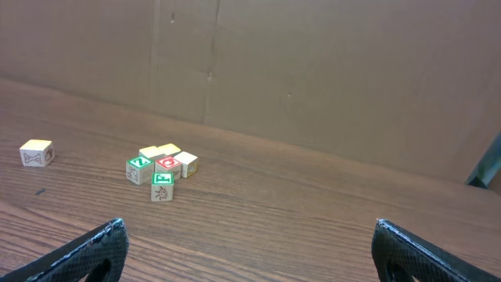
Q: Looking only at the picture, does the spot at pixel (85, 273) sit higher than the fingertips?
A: No.
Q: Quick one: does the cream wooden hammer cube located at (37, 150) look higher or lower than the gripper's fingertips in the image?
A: Higher.
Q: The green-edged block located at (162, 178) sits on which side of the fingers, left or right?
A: Left.
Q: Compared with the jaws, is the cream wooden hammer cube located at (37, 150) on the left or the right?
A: Left.
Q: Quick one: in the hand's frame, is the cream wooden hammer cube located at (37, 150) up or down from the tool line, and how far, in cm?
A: Down 9.8 cm.
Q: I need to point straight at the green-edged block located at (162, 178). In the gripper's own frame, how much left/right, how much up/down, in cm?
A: Left 12.6 cm / down 13.3 cm.
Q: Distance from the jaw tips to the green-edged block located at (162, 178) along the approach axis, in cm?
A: 23.8 cm.
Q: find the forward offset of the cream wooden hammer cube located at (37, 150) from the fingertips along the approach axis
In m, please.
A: 0.260 m.
